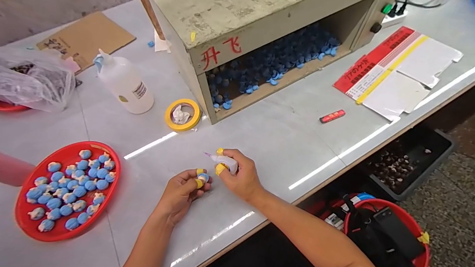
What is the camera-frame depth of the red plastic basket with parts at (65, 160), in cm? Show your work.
Edges: (24, 233), (111, 147)
Actual span across the view: about 33.2 cm
Span in the image = sqrt((111 - 24)^2 + (233 - 147)^2) = 122 px
Focal length: about 200 px
Distance = focal length * actual span / span in the image = 200 * 33.2 / 122 = 54.4 cm
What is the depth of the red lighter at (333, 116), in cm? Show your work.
Edges: (319, 121), (344, 111)
Actual span across the view: about 8.2 cm
Span in the image = sqrt((344 - 319)^2 + (121 - 111)^2) = 27 px
Distance = focal length * actual span / span in the image = 200 * 8.2 / 27 = 60.7 cm
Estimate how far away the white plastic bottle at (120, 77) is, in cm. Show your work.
Edges: (98, 48), (149, 110)
Actual span across the view: about 24.0 cm
Span in the image = sqrt((149 - 98)^2 + (110 - 48)^2) = 80 px
Distance = focal length * actual span / span in the image = 200 * 24.0 / 80 = 60.0 cm
